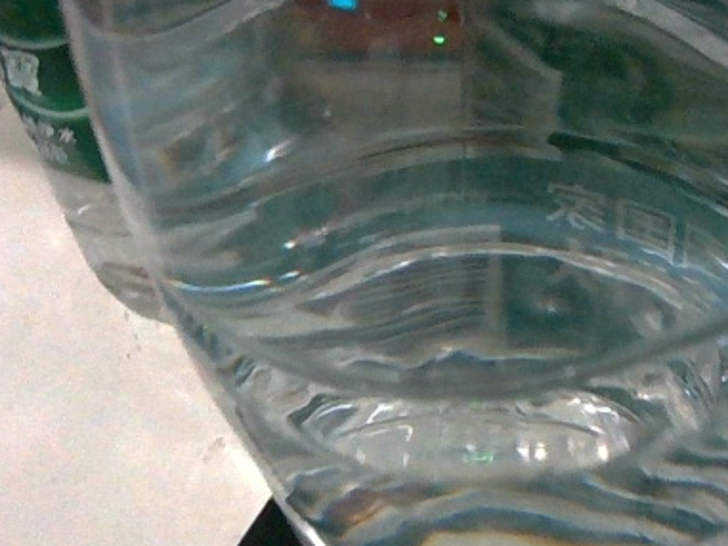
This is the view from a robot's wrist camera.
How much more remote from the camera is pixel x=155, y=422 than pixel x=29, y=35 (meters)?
0.056 m, approximately.
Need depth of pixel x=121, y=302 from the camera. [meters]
0.262 m from the camera.
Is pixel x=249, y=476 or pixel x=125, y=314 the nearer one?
Pixel x=249, y=476 is nearer the lens.
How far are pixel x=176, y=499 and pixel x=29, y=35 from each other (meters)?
~0.122 m
